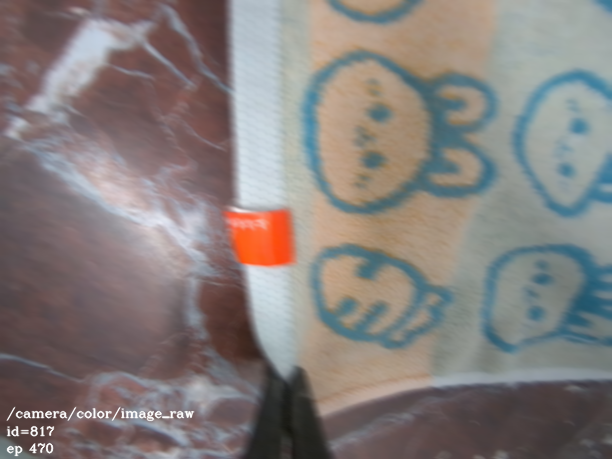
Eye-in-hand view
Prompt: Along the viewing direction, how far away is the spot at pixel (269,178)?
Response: 3 inches

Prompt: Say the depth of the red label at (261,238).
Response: 3 inches

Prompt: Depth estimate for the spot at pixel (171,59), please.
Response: 3 inches

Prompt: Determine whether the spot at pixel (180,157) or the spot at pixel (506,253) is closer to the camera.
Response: the spot at pixel (180,157)

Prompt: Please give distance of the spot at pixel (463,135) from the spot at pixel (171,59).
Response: 4 inches

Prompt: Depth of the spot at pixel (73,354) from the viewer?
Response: 3 inches

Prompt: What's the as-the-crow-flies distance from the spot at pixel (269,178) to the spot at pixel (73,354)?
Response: 4 inches

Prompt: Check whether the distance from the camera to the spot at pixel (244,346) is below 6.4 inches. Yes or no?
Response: yes

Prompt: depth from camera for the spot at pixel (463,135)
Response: 4 inches

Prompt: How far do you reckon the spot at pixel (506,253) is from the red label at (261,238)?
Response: 4 inches

